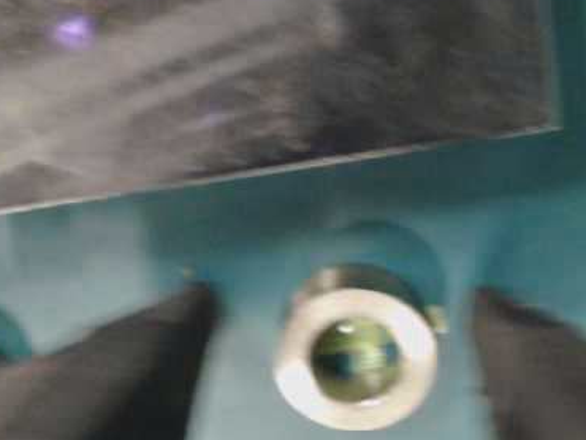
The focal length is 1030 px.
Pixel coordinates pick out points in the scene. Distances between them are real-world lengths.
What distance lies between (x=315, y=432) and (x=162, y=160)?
6.2 cm

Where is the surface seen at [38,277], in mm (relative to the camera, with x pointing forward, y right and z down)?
(166, -40, 9)

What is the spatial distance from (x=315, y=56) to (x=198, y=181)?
0.87 inches

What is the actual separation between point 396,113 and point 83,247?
5.9cm

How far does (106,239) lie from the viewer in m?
0.163

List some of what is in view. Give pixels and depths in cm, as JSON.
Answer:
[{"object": "silver washer", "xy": [357, 347], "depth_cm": 16.8}]

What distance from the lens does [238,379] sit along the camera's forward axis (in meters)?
0.171

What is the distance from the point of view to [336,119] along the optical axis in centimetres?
13.1

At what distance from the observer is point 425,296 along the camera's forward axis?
16.4 centimetres

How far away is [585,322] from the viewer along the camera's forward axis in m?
0.164

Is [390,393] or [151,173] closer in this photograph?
[151,173]

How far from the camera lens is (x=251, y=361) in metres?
0.169

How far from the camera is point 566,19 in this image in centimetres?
14.9

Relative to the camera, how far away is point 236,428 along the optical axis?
0.570 feet

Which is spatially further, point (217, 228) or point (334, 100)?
point (217, 228)

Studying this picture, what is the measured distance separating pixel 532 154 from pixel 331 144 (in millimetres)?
39

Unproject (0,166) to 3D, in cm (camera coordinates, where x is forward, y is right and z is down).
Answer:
(13.5, -3.7, -0.7)
